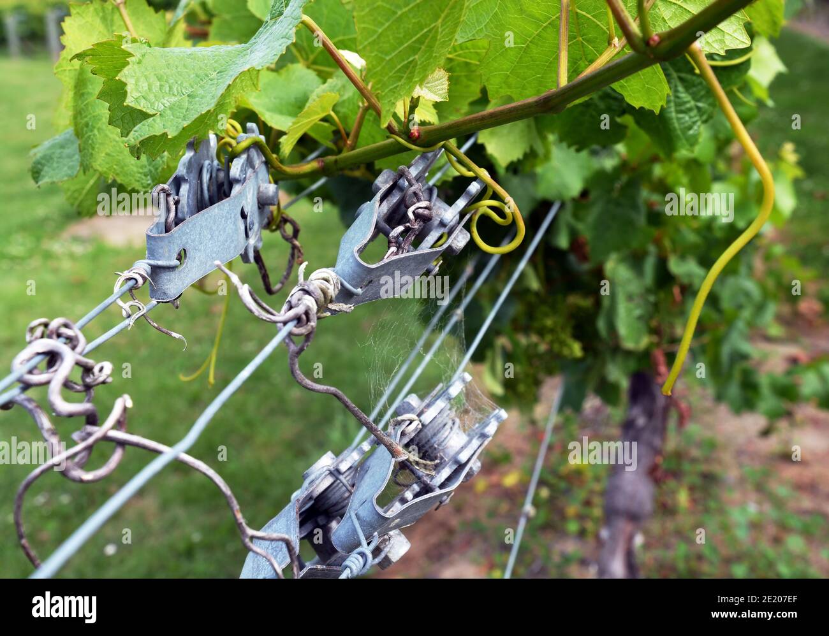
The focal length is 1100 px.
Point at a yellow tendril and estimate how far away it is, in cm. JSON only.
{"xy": [747, 232], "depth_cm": 58.3}
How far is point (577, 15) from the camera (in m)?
0.64
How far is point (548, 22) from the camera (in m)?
0.64
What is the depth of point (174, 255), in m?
0.58
